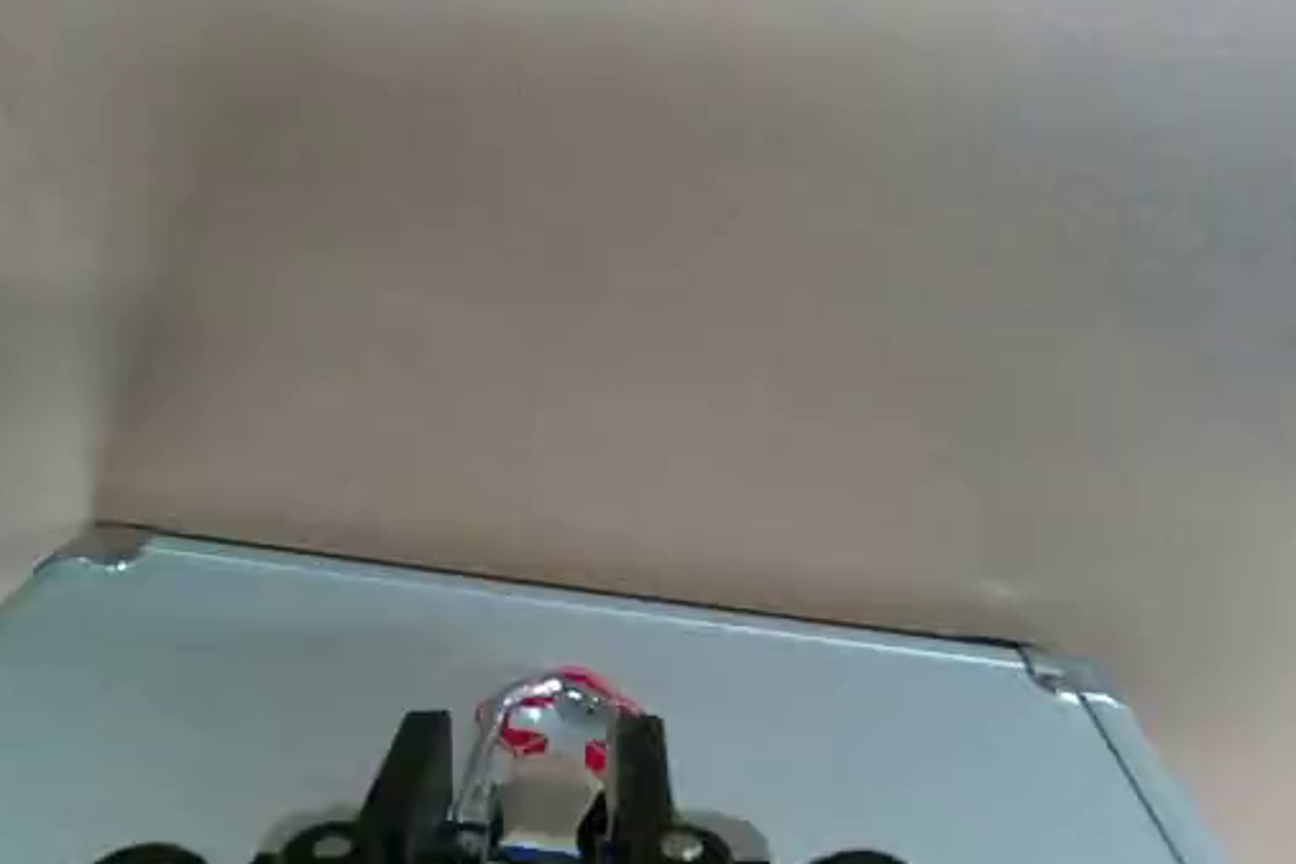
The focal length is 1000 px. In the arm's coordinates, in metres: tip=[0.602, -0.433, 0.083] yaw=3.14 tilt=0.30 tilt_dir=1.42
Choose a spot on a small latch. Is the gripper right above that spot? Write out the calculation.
Small latch: at (548, 732)
Where the gripper would land: (540, 749)
Error right in the image ≈ -0.001 m
Error up in the image ≈ -0.011 m
Image right, in the arm's axes = (cos(yaw), sin(yaw)) = (cos(3.14), sin(3.14)) = (-1.000, 0.002)
Image up, in the arm's axes = (-sin(yaw), cos(yaw)) = (-0.002, -1.000)
Move = error right × image right + error up × image up = -0.001 × (-1.000, 0.002) + (-0.011) × (-0.002, -1.000) = (0.001, 0.011) m
Goal = tip + move = (0.602, -0.433) + (0.001, 0.011) = (0.603, -0.422) m
Length of the move = √(0.001² + 0.011²) = 0.011 m
Lined up (within 0.02 m)? 0.011 < 0.02, so yes
